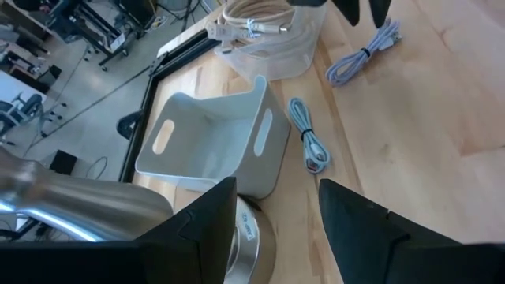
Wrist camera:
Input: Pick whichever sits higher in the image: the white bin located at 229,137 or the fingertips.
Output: the white bin located at 229,137
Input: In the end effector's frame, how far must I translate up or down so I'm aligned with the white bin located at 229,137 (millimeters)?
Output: down 70 millimeters
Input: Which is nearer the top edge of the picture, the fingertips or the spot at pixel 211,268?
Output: the fingertips
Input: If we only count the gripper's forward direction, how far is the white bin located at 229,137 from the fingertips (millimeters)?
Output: 284 millimeters
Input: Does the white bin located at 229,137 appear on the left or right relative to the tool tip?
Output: left
